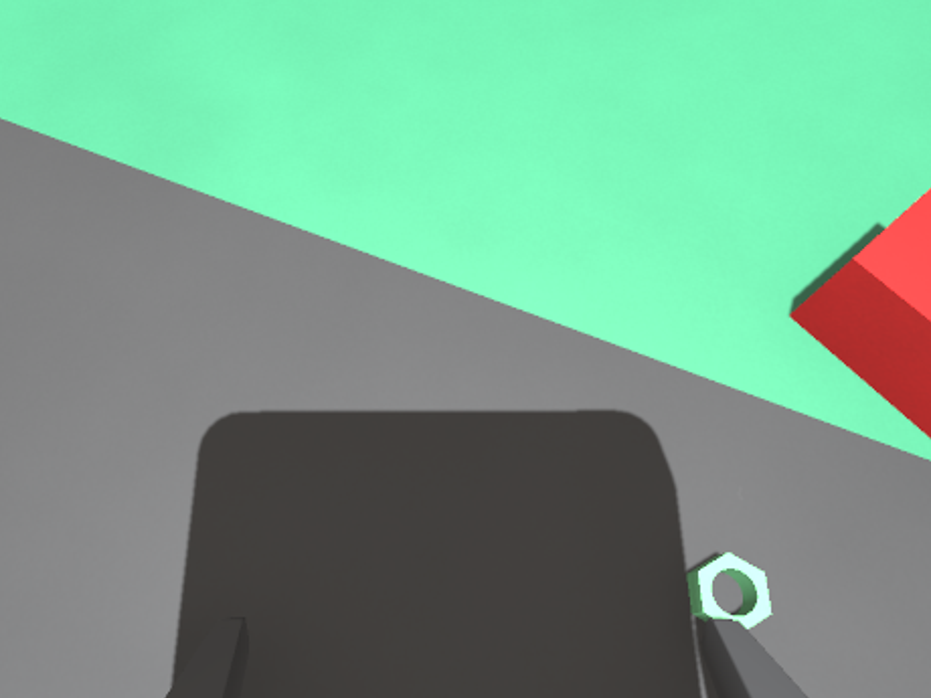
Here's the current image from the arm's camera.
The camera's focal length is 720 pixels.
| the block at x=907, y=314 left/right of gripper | right |
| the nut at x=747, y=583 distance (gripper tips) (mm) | 41 |
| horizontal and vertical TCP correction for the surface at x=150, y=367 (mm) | 54 left, 21 up |
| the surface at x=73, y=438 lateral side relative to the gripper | left |
